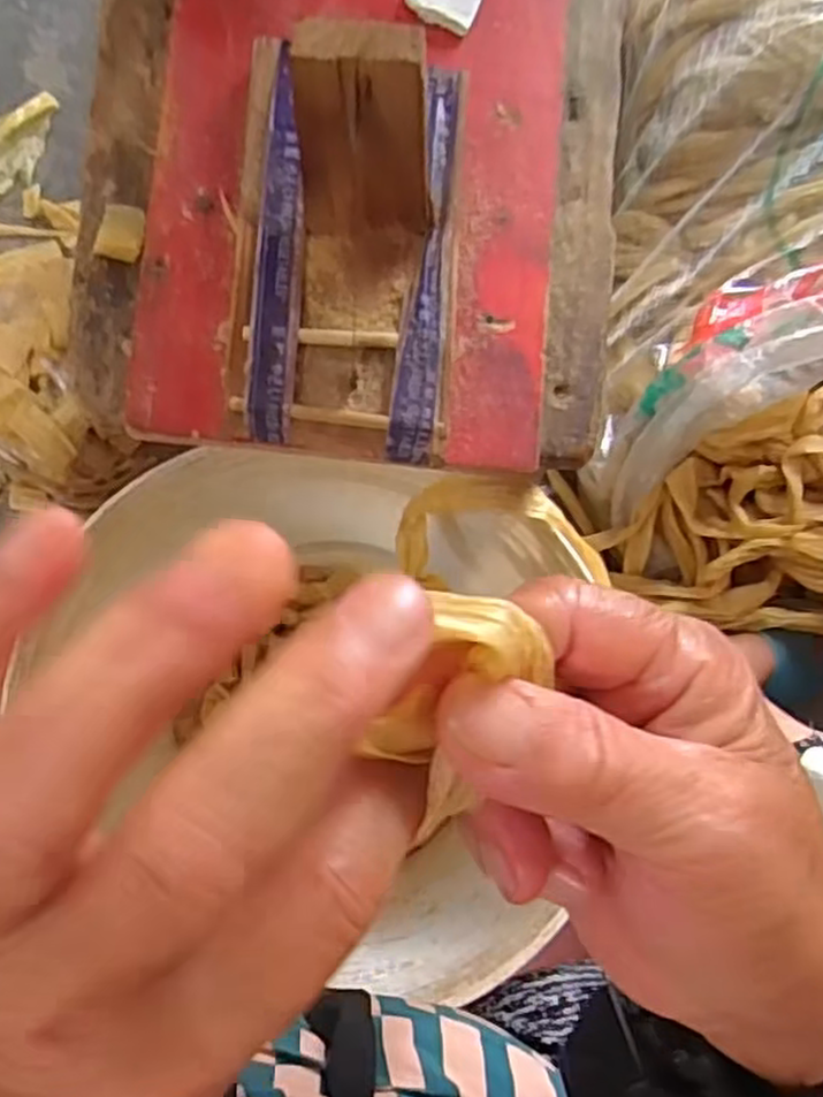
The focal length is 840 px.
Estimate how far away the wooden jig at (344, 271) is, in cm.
30.1
